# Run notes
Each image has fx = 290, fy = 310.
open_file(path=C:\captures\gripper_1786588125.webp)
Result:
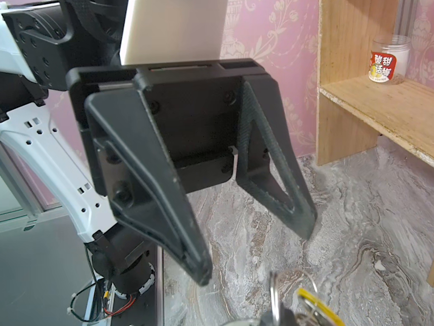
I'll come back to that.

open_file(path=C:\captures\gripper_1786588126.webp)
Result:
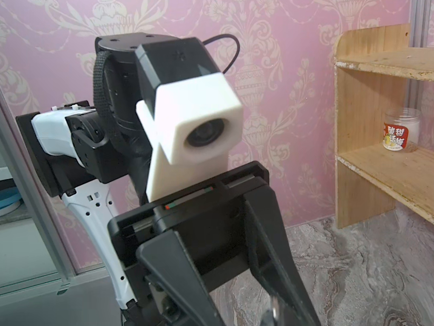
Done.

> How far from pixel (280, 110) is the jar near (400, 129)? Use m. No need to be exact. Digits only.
0.31
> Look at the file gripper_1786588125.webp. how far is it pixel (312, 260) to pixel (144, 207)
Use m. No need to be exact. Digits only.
0.46
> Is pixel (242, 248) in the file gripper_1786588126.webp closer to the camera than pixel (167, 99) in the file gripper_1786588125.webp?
nope
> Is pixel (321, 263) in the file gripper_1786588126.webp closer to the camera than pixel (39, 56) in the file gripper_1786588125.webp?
nope
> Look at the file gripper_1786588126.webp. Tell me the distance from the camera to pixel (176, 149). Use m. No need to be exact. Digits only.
0.13
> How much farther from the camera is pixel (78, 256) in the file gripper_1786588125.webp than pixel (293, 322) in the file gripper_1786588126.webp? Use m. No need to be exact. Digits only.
0.59
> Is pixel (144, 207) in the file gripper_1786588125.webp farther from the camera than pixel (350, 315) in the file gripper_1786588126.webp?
nope
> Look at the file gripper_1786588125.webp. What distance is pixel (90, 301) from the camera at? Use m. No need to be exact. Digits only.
0.57
